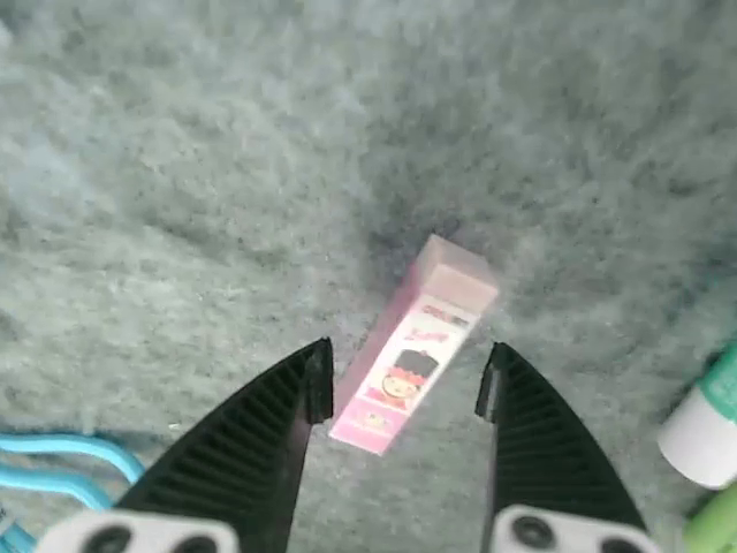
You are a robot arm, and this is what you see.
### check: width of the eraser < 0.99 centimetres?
No.

